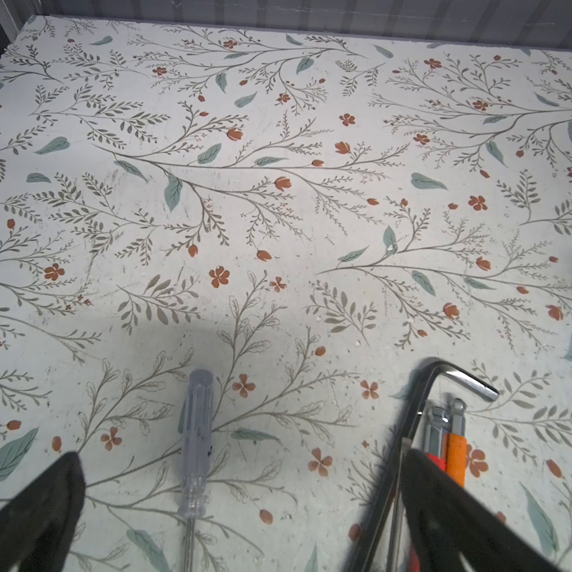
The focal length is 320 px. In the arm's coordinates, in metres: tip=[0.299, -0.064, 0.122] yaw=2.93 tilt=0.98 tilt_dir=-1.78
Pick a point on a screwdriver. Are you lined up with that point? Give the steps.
Screwdriver: pixel (197, 430)
Where the gripper would land, going straight down: (238, 477)
Gap right in the picture ~ -0.024 m
Gap up in the picture ~ 0.022 m
Picture right, in the arm's axes = (cos(yaw), sin(yaw)) = (cos(2.93), sin(2.93)) = (-0.978, 0.210)
Picture up, in the arm's axes = (-sin(yaw), cos(yaw)) = (-0.210, -0.978)
Move = gap right * picture right + gap up * picture up = -0.024 * (-0.978, 0.210) + 0.022 * (-0.210, -0.978) = (0.019, -0.027) m
Goal = tip + move = (0.299, -0.064) + (0.019, -0.027) = (0.318, -0.091) m
Distance to move = sqrt(0.019**2 + (-0.027)**2) = 0.033 m
Lined up (within 0.02 m)? 0.033 >= 0.02, so no
